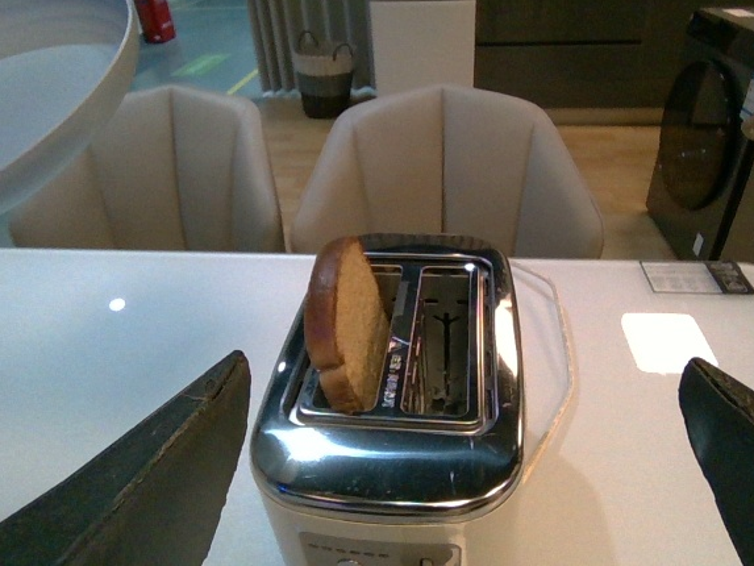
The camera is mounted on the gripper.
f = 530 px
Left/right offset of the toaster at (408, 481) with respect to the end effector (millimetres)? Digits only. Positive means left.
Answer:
14
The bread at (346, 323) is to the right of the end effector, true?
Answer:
No.
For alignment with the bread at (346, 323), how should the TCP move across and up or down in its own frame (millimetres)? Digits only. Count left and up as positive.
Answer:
53, -123
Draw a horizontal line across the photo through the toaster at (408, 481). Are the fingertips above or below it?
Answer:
Above.
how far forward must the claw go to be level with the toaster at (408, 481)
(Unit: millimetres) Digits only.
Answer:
94
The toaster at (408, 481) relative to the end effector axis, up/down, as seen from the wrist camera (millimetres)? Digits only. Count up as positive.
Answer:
-158
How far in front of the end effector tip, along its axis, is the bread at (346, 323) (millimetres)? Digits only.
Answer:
177
